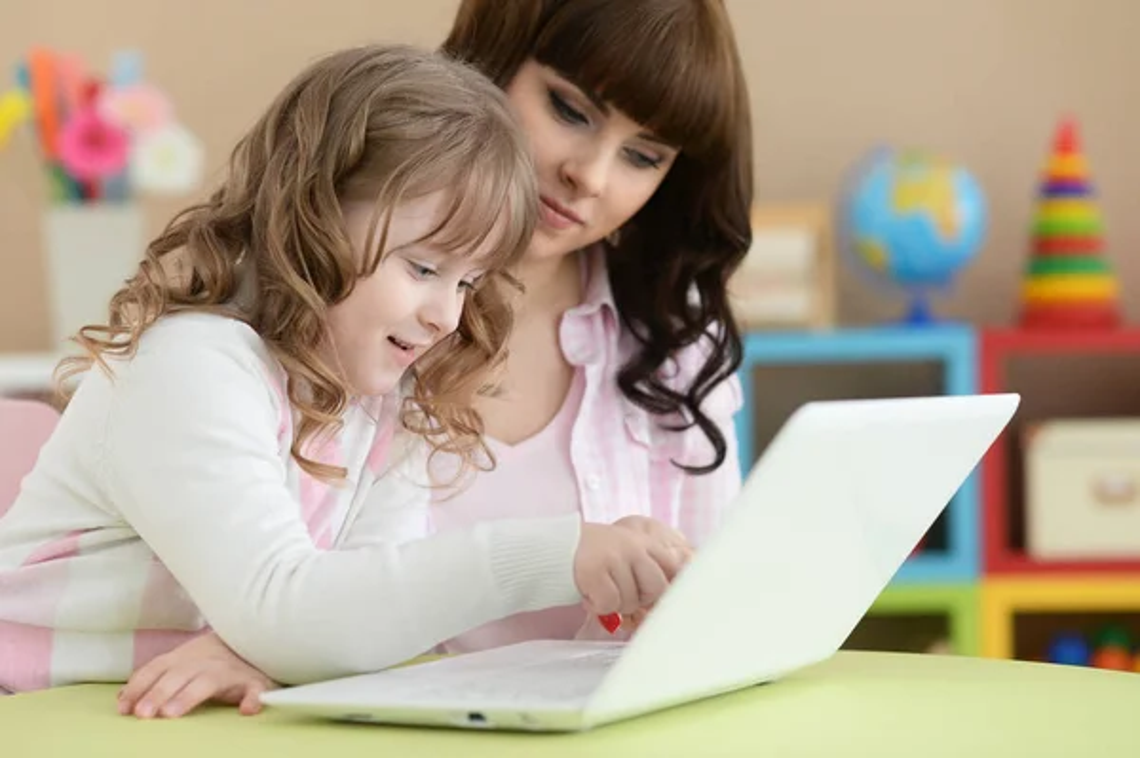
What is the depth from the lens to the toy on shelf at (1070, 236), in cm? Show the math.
Edge pixels: (1070, 119), (1070, 328)
True span parallel to the image plane: about 33.1 cm
Span in pixels = 328 - 119 = 209 px
Focal length: about 1790 px
Depth = focal length * true span / span in pixels = 1790 * 33.1 / 209 = 283.5 cm
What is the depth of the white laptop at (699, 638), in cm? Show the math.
Edge pixels: (403, 724), (1019, 395)
True span parallel to the image plane: about 33.5 cm
Span in pixels = sqrt((1019 - 403)^2 + (724 - 395)^2) = 698 px
Depth = focal length * true span / span in pixels = 1790 * 33.5 / 698 = 85.9 cm
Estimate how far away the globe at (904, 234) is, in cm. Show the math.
Edge pixels: (914, 152), (914, 323)
True span parallel to the image plane: about 26.7 cm
Span in pixels = 323 - 152 = 171 px
Depth = focal length * true span / span in pixels = 1790 * 26.7 / 171 = 279.5 cm
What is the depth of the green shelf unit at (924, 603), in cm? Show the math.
Edge pixels: (868, 616), (979, 616)
True span parallel to the image plane: about 17.2 cm
Span in pixels = 979 - 868 = 111 px
Depth = focal length * true span / span in pixels = 1790 * 17.2 / 111 = 277.4 cm
